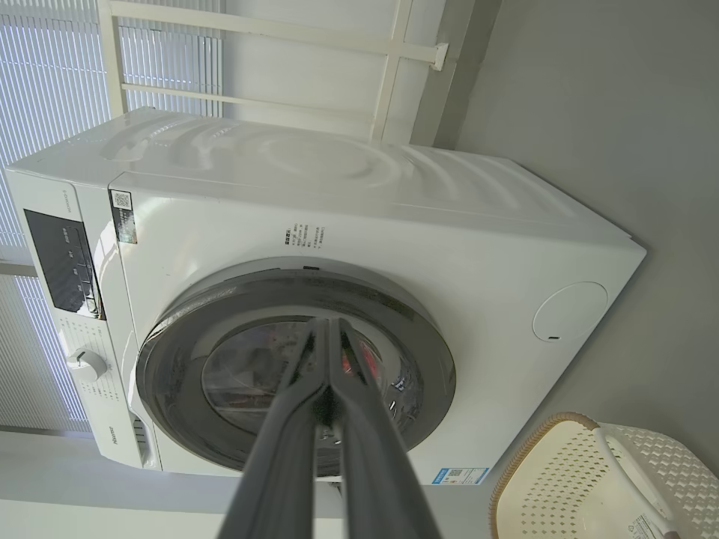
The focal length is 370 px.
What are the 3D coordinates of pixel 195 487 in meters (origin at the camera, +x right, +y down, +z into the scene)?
(-0.787, 1.052, 1.655)

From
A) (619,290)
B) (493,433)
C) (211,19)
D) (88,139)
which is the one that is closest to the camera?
(88,139)

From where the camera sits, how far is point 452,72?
99.2 cm

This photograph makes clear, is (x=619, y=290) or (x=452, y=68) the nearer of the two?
(x=619, y=290)

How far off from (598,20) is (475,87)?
15.28 inches

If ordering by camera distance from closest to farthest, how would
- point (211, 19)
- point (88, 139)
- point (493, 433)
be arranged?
point (88, 139) < point (493, 433) < point (211, 19)

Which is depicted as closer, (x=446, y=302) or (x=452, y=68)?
(x=446, y=302)

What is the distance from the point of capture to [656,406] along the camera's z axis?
491mm

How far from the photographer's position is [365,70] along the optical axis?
1.093 meters

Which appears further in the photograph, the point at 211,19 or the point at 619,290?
the point at 211,19

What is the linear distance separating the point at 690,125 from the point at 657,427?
36.8 cm

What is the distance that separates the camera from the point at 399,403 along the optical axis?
1.917 ft

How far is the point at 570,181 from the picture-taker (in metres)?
0.660

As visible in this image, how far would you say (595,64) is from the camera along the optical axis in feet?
2.046

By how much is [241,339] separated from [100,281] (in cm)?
20.0

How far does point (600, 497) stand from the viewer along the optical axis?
1.732 feet

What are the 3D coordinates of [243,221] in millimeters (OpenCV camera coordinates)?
(-137, -56, 412)

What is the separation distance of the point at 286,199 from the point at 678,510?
1.559 ft

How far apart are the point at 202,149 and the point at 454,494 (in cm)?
103.2

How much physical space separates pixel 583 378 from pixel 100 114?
4.535ft

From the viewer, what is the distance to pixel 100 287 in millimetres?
442

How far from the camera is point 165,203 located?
39.0cm

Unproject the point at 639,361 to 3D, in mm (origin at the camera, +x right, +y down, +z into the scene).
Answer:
(366, 122, 520)
